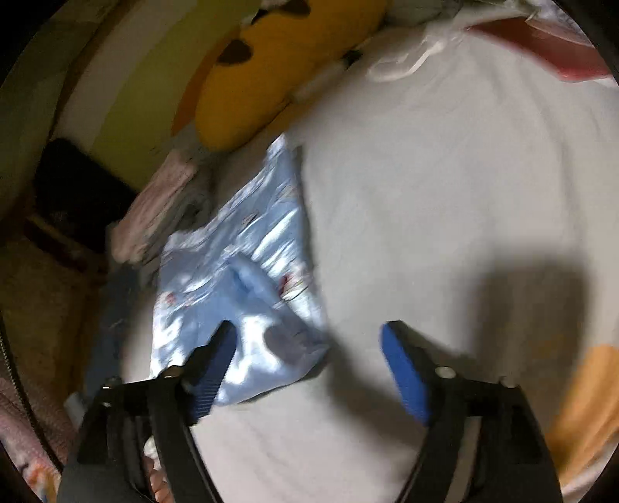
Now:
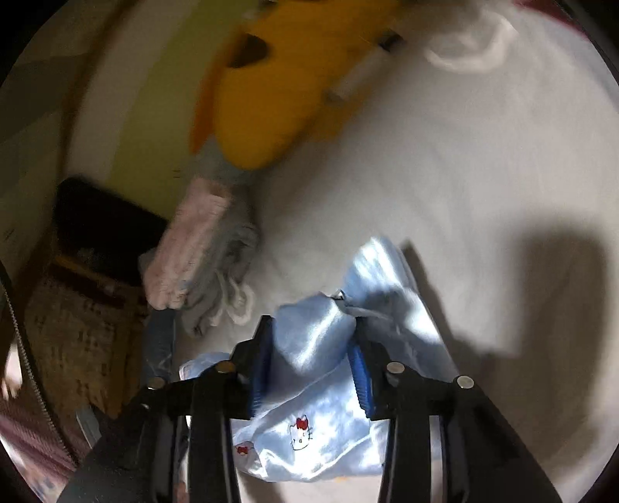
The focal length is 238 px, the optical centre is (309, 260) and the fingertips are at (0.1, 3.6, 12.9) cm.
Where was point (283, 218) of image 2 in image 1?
[233, 190]
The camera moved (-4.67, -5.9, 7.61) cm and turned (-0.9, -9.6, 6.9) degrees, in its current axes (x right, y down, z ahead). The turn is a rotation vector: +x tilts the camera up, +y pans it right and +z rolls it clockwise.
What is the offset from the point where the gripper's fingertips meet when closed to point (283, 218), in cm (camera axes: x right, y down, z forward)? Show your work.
Match in image 1: (233, 190)
Lens distortion: too large to triangulate
Depth ~ 33.8 cm
Right of the camera ~ -3.8 cm
Down from the camera ~ -6.2 cm
From the fingertips = (right, down, depth) - fingertips = (-3.8, -6.2, 33.8) - (0.1, 3.6, 12.9) = (-3.9, -9.8, 20.9) cm
If I closed now, would that point be between the fingertips? no
